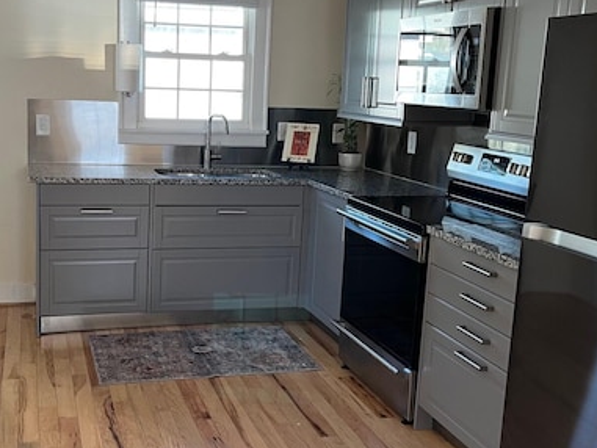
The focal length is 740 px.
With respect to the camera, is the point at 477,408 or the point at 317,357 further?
the point at 317,357

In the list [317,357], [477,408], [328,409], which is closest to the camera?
[477,408]

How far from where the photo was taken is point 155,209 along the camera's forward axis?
13.2 feet

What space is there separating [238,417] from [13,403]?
39.3 inches

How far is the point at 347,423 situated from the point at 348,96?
2.06 meters

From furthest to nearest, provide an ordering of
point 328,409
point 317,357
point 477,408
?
point 317,357 > point 328,409 > point 477,408

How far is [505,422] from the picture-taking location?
2295 millimetres

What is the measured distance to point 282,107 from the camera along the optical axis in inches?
190

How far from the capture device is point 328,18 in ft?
15.9

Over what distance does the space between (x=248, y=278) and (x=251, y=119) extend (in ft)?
3.57

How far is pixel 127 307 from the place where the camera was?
4098 mm

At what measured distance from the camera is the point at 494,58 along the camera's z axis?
314 cm

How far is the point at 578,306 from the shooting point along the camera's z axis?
77.9 inches

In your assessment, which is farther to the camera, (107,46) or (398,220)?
(107,46)

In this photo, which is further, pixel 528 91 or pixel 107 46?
pixel 107 46

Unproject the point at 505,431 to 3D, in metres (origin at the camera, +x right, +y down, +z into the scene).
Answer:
(0.61, 0.62, 2.29)

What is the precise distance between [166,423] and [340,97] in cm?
239

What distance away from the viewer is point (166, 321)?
14.1ft

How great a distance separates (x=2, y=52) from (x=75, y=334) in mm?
1718

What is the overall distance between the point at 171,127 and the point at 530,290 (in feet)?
9.63

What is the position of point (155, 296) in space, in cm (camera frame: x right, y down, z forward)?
(-81, 41, 414)

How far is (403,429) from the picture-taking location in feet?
10.5

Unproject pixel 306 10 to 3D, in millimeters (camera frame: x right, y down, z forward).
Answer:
(49, -1393, 4778)
